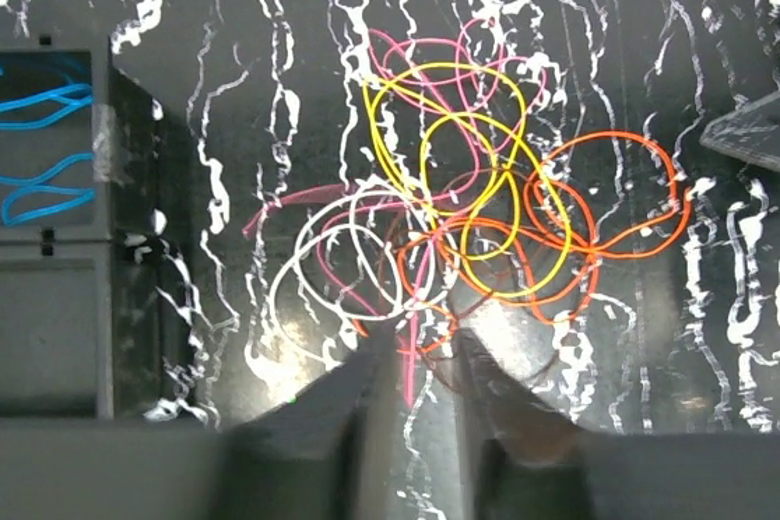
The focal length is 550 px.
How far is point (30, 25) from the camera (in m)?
0.387
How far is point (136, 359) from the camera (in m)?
0.347
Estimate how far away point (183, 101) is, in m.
0.388
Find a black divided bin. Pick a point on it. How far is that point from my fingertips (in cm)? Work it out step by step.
Where the fingertips would meet: at (426, 338), depth ≈ 14.9 cm
Black divided bin: at (70, 126), depth ≈ 38.2 cm
Ahead = object depth - fingertip depth = 38.2 - 14.9 = 23.3 cm
Right of the fingertips ≈ -25.5 cm
Down from the fingertips ≈ -11.9 cm
Distance = √(ahead² + right² + down²) = √(23.3² + (-25.5)² + (-11.9)²) = 36.5 cm
